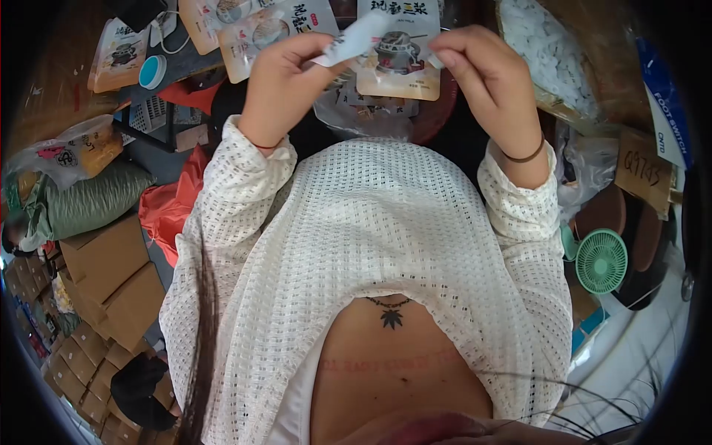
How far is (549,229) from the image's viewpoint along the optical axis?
0.226 m

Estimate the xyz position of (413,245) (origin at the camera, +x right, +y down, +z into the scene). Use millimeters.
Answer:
(61, 21, 213)

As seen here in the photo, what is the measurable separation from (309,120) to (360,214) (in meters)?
0.273

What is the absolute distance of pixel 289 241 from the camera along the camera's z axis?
0.242m

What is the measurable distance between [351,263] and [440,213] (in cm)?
13.6

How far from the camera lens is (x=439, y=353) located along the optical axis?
0.562 feet

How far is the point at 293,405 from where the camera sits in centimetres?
12.8

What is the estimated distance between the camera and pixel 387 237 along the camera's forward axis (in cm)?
23.9

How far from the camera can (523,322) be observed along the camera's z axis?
0.163 metres

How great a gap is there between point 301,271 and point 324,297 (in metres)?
0.037

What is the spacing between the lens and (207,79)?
496 millimetres

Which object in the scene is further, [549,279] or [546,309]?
[549,279]

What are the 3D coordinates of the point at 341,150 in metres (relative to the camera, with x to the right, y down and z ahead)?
(-0.014, -0.113, 0.345)

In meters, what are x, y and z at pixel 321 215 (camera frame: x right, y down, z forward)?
(-0.035, -0.009, 0.279)

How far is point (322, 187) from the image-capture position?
31.8cm

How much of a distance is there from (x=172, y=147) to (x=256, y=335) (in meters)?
1.146

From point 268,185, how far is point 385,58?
0.201 meters

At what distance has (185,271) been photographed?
0.722 feet

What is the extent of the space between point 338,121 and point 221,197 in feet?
1.022
